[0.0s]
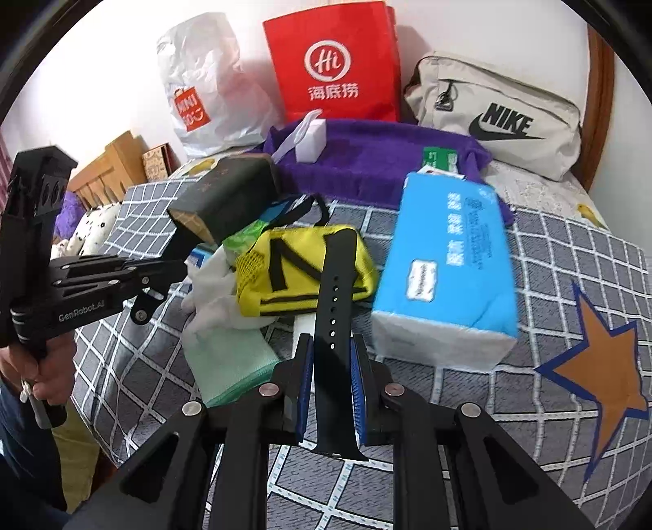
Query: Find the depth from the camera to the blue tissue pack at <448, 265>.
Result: Around 13.7 cm
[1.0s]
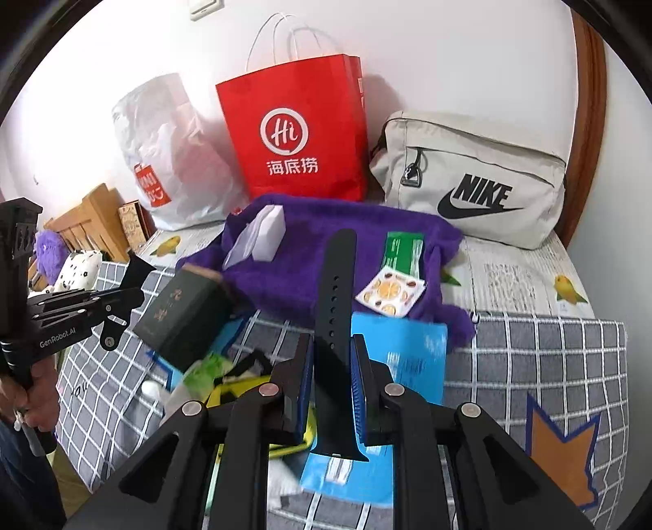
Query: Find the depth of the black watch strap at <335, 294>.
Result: Around 13.2 cm
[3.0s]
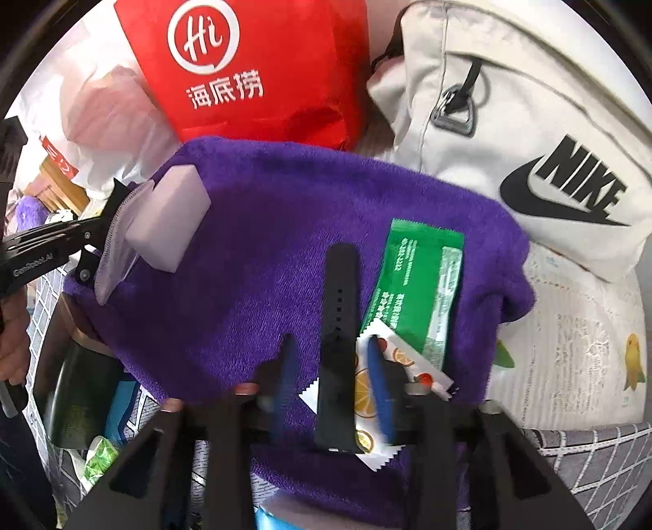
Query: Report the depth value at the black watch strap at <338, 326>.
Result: Around 14.9 cm
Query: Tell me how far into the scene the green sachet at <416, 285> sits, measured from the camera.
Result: Around 15.3 cm
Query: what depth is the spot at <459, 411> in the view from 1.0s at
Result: Around 6.4 cm
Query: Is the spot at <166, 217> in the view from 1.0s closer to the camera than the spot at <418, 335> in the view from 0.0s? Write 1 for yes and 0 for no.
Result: 0
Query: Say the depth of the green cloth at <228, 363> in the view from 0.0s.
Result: Around 16.4 cm
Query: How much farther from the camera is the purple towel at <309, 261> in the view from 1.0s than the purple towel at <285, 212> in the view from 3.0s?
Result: 15.7 cm
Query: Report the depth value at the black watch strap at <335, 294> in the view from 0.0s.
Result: Around 13.2 cm
